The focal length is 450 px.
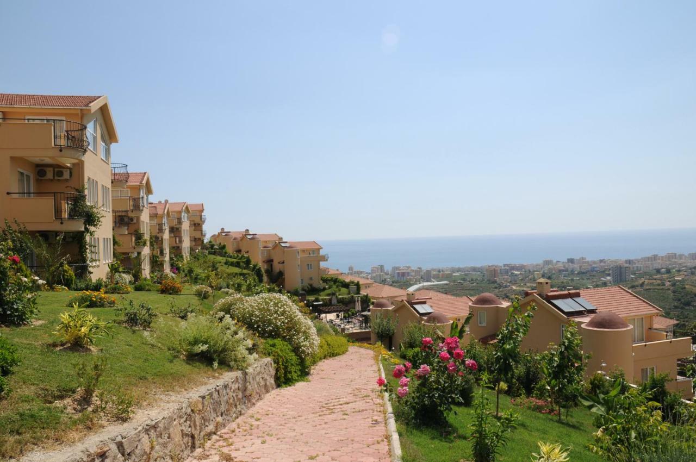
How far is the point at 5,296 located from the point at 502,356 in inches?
462

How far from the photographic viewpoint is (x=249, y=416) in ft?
37.9

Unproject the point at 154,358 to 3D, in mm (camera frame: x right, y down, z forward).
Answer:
(-4492, 2954, 10539)

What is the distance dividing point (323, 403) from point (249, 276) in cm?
4014

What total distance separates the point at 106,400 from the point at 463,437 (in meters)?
7.18

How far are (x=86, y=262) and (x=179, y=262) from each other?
27217mm

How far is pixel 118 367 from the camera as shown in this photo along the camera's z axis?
30.1 ft

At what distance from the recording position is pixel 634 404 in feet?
33.0

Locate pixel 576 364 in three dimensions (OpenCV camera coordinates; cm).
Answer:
(884, 519, 1762)

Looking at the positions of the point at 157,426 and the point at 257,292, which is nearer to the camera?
the point at 157,426

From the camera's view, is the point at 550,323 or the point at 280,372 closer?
the point at 280,372

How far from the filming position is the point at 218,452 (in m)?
8.70

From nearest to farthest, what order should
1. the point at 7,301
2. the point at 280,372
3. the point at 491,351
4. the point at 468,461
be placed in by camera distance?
the point at 468,461 → the point at 7,301 → the point at 280,372 → the point at 491,351

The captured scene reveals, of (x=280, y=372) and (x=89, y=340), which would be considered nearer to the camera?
(x=89, y=340)

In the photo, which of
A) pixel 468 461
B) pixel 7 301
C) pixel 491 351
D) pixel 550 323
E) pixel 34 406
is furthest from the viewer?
pixel 550 323

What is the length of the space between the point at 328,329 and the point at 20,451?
21.5m

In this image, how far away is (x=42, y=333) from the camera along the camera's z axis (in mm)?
10086

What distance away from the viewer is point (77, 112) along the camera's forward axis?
2359 cm

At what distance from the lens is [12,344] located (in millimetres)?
8312

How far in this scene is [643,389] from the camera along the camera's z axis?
13438 mm

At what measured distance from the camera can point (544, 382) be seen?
18984 mm

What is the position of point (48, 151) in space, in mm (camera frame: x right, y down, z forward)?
(-13614, -3623, 20688)

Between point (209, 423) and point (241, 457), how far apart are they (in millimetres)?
1476
